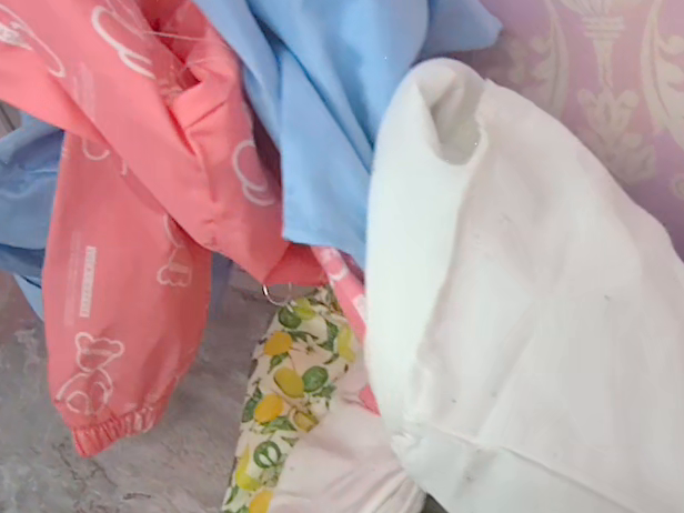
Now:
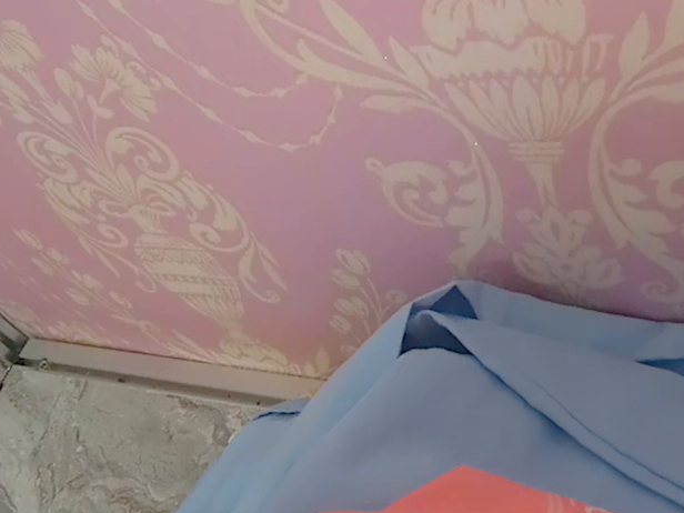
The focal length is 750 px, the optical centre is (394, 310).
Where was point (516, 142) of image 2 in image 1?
[588, 16]
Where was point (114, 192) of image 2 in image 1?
hidden
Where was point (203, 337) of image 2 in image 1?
hidden
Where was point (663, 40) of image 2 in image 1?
out of view
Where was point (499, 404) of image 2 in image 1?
hidden
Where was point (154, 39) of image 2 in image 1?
out of view
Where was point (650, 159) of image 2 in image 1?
out of view
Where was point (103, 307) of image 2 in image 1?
hidden
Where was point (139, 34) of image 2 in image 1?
out of view
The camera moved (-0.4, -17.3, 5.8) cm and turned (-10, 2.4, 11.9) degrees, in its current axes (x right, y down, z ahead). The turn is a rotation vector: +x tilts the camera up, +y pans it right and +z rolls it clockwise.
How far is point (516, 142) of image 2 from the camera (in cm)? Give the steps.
In image 1: (588, 16)
Lens distortion: small, but non-square pixels can throw off triangulation
Depth ≈ 33.3 cm
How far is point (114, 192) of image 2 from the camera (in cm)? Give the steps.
In image 1: hidden, so can't triangulate
Depth ≈ 48.5 cm
